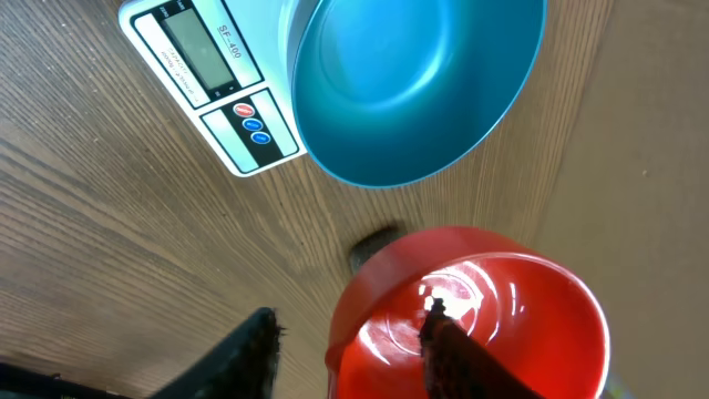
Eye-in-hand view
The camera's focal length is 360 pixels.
Q1. In the image from the wrist camera, what shift lines the gripper up on the blue bowl @ 414,65?
A1. Go 4.7 centimeters right and 4.3 centimeters up.

Q2. What side-to-side motion aligns the claw with the display @ 183,26?
A2. Looks like 10.5 centimeters left.

Q3. Find how much the scale @ 215,44 is above or below the end effector axis, per the wrist camera.
A3. It's 6.0 centimeters up.

Q4. The red button @ 245,110 is the target. How far do I shift sideways and vertically to align?
A4. Go 8.3 centimeters left and 1.4 centimeters up.

Q5. Distance the end effector must still advance to come level with the red button @ 245,110?
A5. Roughly 20.2 centimeters ahead of the tips.

